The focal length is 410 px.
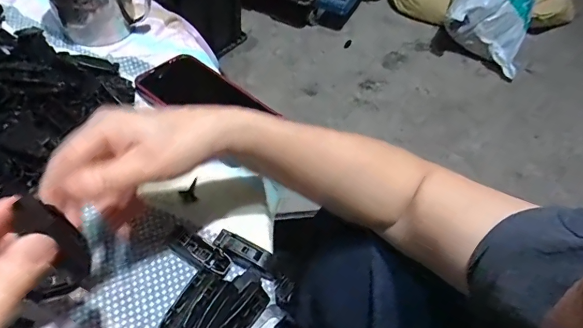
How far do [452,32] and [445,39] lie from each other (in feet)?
0.248

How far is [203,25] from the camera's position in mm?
1086

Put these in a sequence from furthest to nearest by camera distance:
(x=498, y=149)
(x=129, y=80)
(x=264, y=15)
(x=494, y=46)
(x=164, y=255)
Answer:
(x=264, y=15) → (x=494, y=46) → (x=498, y=149) → (x=129, y=80) → (x=164, y=255)

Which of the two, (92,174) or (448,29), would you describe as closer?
(92,174)

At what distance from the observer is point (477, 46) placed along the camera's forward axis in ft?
6.097

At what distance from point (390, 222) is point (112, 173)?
0.229 meters

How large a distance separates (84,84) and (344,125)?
1447 millimetres

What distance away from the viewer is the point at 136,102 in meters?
0.438

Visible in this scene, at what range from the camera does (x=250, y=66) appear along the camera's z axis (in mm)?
1656

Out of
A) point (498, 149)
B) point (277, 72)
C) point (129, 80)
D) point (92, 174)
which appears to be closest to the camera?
point (92, 174)

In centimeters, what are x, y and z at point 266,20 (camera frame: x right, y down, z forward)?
(-12.4, -72.6, 205.6)

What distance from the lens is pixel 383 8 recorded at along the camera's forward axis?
2.092 meters

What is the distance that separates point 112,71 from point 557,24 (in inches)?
84.80

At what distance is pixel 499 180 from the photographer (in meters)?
1.502

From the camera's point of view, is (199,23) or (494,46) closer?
(199,23)

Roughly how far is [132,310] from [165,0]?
2.755 ft

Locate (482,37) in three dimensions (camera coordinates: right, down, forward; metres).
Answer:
(0.845, -0.559, 1.799)

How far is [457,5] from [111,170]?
5.794ft

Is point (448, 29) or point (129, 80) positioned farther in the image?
point (448, 29)

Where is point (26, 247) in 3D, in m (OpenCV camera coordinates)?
(-0.125, 0.039, 0.192)

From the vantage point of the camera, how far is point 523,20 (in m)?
1.876

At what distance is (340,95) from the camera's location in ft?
5.481

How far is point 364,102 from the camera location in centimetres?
168.8
